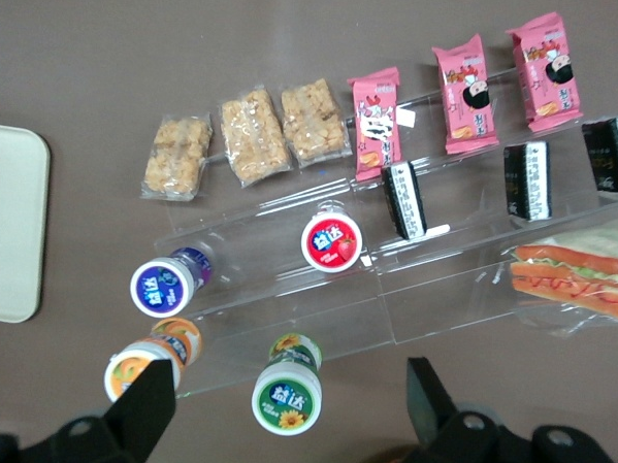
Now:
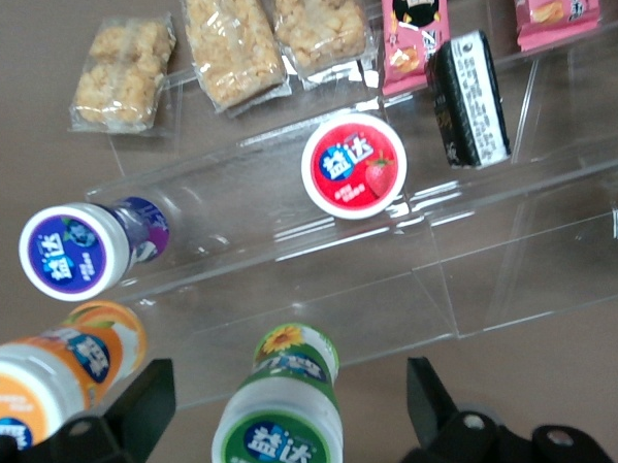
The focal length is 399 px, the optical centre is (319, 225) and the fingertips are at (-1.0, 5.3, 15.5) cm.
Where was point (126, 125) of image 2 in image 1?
[179, 194]
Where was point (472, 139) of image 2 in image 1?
[403, 224]
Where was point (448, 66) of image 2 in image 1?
[389, 181]
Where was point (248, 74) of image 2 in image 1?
[264, 164]
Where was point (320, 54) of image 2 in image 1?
[314, 152]
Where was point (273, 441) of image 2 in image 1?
[285, 394]
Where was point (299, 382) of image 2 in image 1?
[298, 364]
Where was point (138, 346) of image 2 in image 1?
[198, 345]
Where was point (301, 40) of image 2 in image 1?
[302, 143]
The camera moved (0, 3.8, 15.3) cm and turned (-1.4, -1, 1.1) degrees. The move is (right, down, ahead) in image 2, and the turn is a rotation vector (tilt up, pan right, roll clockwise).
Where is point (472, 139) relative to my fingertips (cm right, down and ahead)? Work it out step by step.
Match in image 1: (403, 224)
Lens distortion: small
Corrected for the turn = (403, 224) rotated by (1.4, 1, -1.1) degrees = (410, 213)
Parallax in y = 213 - 139 = 74 px
Pixels from centre = 213 - 225 = -12 px
Depth = (focal length · move down - pixels from centre · move ahead) / parallax = (399 · 3.8 - (-12) · 15.3) / 74 = (1516.2 - (-183.6)) / 74 = 1699.8 / 74 = 23.0 cm
Right of the camera = (x - centre x) · depth / focal length = (472 - 319) · 23.0 / 399 = 8.8 cm
Down from the camera = (y - centre y) · depth / focal length = (139 - 225) · 23.0 / 399 = -5.0 cm
Offset = (right, down, depth) - fingertips = (8.8, -5.0, 23.0) - (-1.0, 5.3, 15.5) = (9.8, -10.3, 7.5) cm
If I closed now, would that point be between the fingertips? no
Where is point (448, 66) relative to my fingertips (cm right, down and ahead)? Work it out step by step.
Match in image 1: (389, 181)
Lens distortion: small
Corrected for the turn = (389, 181) rotated by (1.4, 1, -1.1) degrees = (395, 170)
Parallax in y = 170 - 66 = 104 px
Pixels from centre = 170 - 225 = -55 px
Depth = (focal length · move down - pixels from centre · move ahead) / parallax = (399 · 3.8 - (-55) · 15.3) / 104 = (1516.2 - (-841.5)) / 104 = 2357.7 / 104 = 22.7 cm
Right of the camera = (x - centre x) · depth / focal length = (448 - 319) · 22.7 / 399 = 7.3 cm
Down from the camera = (y - centre y) · depth / focal length = (66 - 225) · 22.7 / 399 = -9.0 cm
Offset = (right, down, depth) - fingertips = (7.3, -9.0, 22.7) - (-1.0, 5.3, 15.5) = (8.3, -14.3, 7.2) cm
If I closed now, would that point be between the fingertips? no
